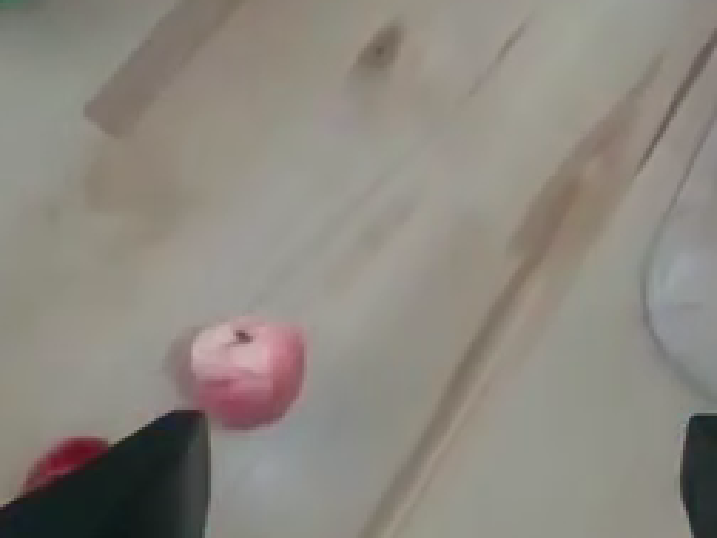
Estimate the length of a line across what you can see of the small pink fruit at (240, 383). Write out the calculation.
Actual size ≈ 2.6 cm
Endpoints: (240, 317), (240, 428)
Size in pixels = 428 − 317 = 111 px
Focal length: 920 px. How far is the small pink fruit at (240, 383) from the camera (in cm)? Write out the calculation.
Depth = focal length × actual size / size in pixels = 920 × 2.6 / 111 = 21.5 cm
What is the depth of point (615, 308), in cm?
27.1
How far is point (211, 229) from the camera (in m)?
0.230
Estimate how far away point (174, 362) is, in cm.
22.3
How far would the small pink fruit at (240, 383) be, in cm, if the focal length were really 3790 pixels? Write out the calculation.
Depth = focal length × actual size / size in pixels = 3790 × 2.6 / 111 = 88.8 cm
